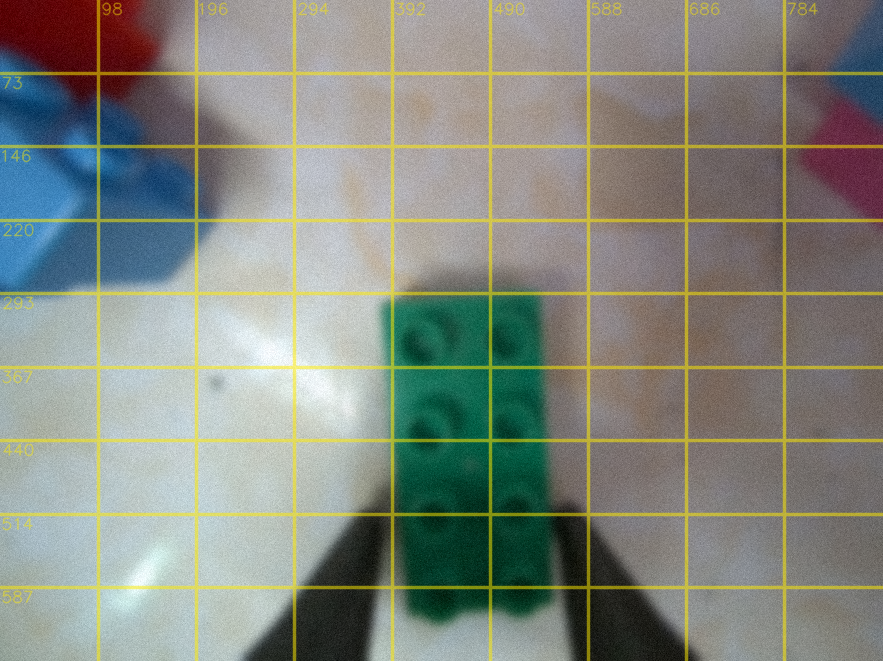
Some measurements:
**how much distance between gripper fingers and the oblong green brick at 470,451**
30 millimeters.

